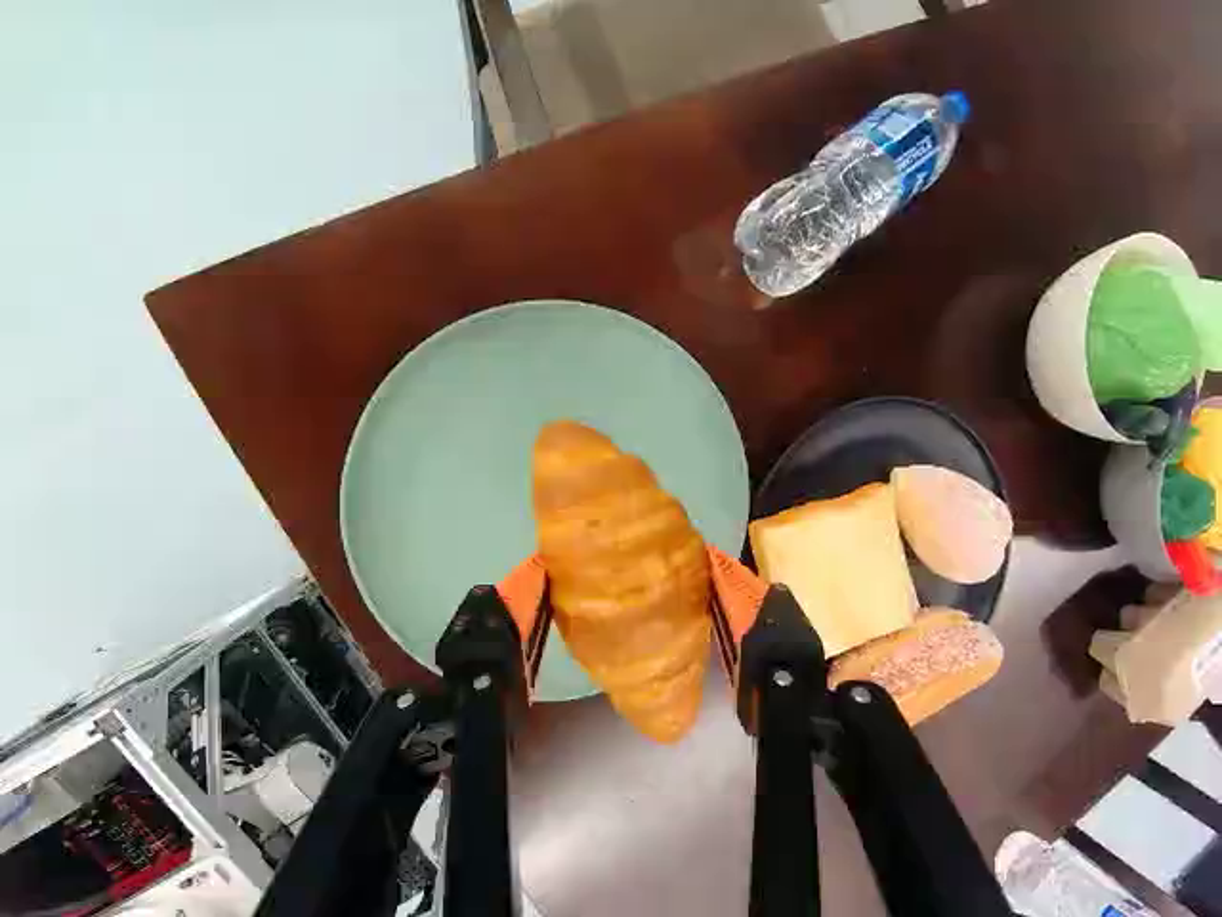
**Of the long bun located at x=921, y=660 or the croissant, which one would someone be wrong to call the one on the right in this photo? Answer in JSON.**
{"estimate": "the croissant"}

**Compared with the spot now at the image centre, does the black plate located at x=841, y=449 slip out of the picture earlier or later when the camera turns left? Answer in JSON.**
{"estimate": "earlier"}

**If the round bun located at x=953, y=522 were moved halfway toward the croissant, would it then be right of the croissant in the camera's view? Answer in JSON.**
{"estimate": "yes"}

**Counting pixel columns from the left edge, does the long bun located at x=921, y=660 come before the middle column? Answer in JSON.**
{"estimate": "no"}

